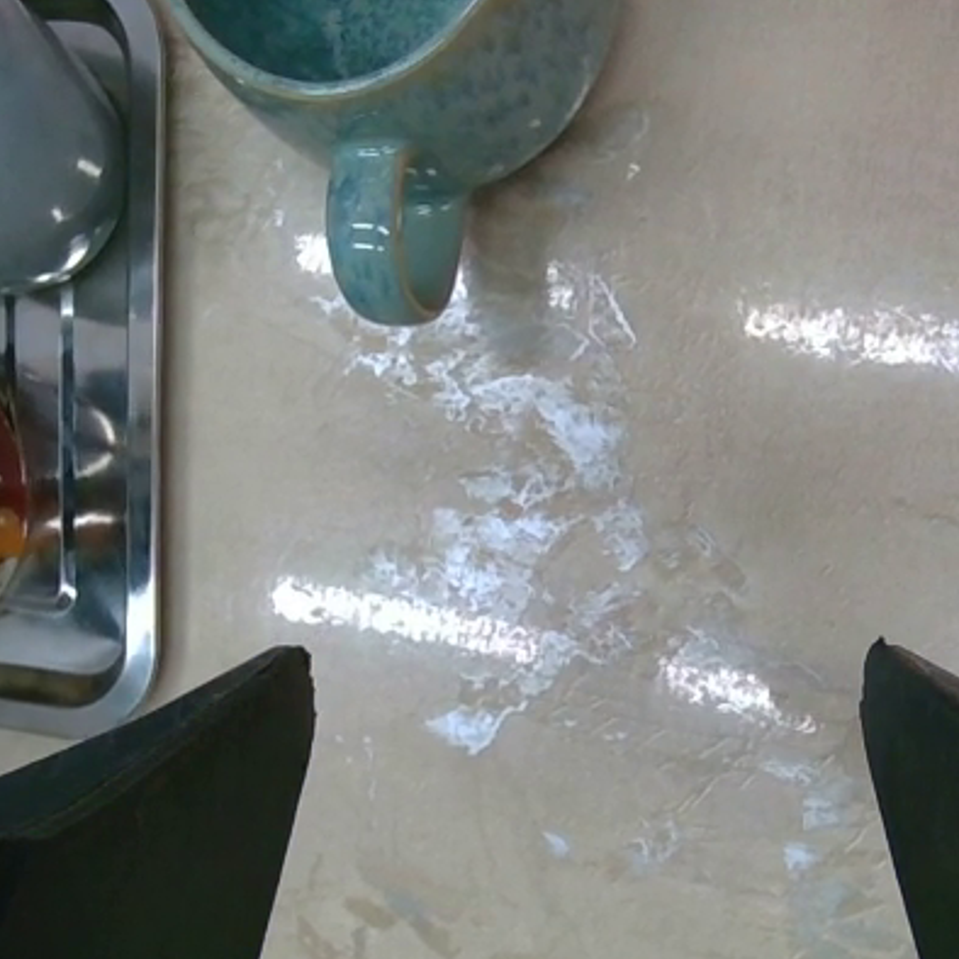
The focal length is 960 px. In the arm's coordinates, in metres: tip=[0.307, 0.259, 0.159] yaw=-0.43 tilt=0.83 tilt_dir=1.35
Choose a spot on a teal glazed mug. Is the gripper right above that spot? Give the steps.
Teal glazed mug: at (419, 74)
Going straight down, the gripper lands at: (699, 580)
Gap right in the picture ≈ -0.050 m
Gap up in the picture ≈ 0.116 m
Picture right, in the arm's axes = (cos(yaw), sin(yaw)) = (cos(-0.43), sin(-0.43)) = (0.909, -0.417)
Picture up, in the arm's axes = (-sin(yaw), cos(yaw)) = (0.417, 0.909)
Move = gap right * picture right + gap up * picture up = -0.050 * (0.909, -0.417) + 0.116 * (0.417, 0.909) = (0.003, 0.126) m
Goal = tip + move = (0.307, 0.259) + (0.003, 0.126) = (0.310, 0.385) m
Distance to move = sqrt(0.003^2 + 0.126^2) = 0.126 m
Lined up (within 0.02 m)? 0.126 >= 0.02, so no
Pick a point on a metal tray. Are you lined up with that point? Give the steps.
Metal tray: at (57, 660)
Going straight down, the gripper lands at: (699, 580)
Gap right in the picture ≈ -0.229 m
Gap up in the picture ≈ -0.035 m
Picture right, in the arm's axes = (cos(yaw), sin(yaw)) = (cos(-0.43), sin(-0.43)) = (0.909, -0.417)
Picture up, in the arm's axes = (-sin(yaw), cos(yaw)) = (0.417, 0.909)
Move = gap right * picture right + gap up * picture up = -0.229 * (0.909, -0.417) + (-0.035) * (0.417, 0.909) = (-0.223, 0.064) m
Goal = tip + move = (0.307, 0.259) + (-0.223, 0.064) = (0.084, 0.323) m
Distance to move = sqrt((-0.223)^2 + 0.064^2) = 0.232 m
Lined up (within 0.02 m)? 0.232 >= 0.02, so no
